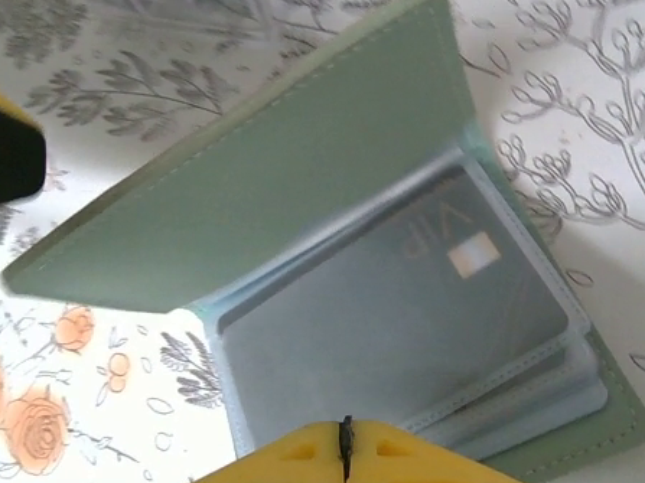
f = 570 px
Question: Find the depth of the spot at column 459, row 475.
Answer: roughly 7.1 cm

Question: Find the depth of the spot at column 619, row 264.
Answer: roughly 14.2 cm

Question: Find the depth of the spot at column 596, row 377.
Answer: roughly 13.3 cm

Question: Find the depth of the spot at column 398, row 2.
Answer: roughly 9.4 cm

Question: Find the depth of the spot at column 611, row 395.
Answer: roughly 13.3 cm

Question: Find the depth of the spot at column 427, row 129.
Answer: roughly 13.7 cm

